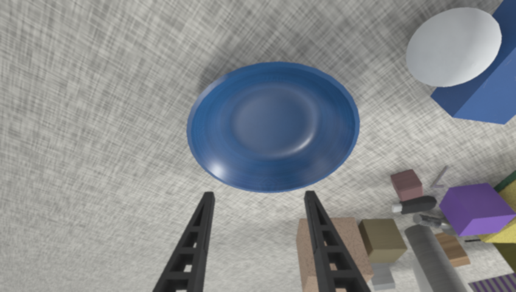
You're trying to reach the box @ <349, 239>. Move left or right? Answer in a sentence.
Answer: In this image, the box @ <349, 239> sits on the gripper's right.
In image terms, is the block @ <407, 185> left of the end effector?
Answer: No.
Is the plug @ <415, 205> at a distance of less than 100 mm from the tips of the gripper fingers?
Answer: No.
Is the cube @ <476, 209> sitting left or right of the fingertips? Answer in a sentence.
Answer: To center on the cube @ <476, 209>, the arm must translate right.
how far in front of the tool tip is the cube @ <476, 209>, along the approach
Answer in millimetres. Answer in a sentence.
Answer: Projected onto the approach axis, the distance from the fingertips to the cube @ <476, 209> comes to 39 mm.
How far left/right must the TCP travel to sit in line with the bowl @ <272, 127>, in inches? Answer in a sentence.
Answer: The off-center distance of the bowl @ <272, 127> from the gripper centerline is 0.5 in right.
